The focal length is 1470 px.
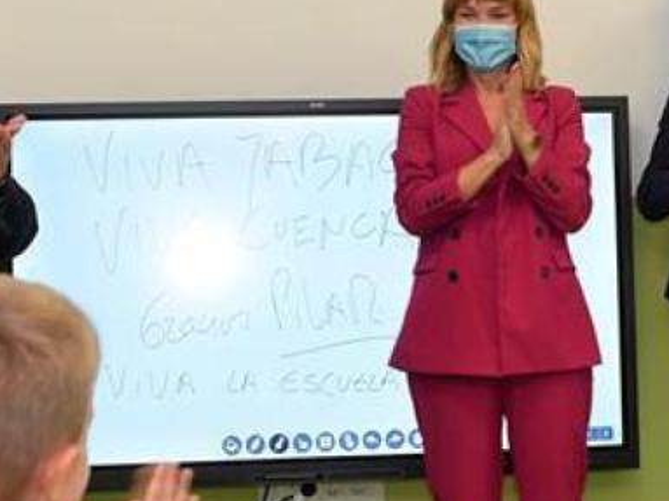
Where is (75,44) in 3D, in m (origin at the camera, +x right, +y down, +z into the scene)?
(-0.68, -0.54, 3.93)

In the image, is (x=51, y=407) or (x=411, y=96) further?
(x=411, y=96)

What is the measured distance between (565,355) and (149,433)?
1.15m

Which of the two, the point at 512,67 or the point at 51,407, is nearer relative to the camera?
the point at 51,407

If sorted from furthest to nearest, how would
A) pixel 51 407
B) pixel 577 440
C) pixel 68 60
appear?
pixel 68 60 > pixel 577 440 > pixel 51 407

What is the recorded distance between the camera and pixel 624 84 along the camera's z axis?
4.12 meters

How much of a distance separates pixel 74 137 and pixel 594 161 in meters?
1.38

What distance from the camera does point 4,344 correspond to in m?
1.26

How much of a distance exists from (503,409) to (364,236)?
73cm

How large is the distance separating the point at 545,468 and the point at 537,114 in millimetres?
807

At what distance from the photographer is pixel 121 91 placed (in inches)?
155

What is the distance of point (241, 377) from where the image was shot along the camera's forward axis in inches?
151

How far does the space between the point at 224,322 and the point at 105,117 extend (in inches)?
24.0

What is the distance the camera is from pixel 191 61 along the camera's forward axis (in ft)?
13.0

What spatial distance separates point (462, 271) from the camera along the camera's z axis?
3317 mm

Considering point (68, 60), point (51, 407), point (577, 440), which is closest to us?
point (51, 407)

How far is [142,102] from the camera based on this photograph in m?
3.87

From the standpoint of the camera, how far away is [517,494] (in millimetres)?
3744

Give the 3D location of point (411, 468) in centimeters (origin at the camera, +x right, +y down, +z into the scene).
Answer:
(20, 57, 385)

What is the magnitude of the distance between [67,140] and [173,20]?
1.48ft

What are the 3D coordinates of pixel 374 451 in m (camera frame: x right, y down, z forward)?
(0.11, 0.53, 3.85)

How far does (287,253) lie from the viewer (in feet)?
12.8

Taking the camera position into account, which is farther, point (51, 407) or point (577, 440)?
point (577, 440)
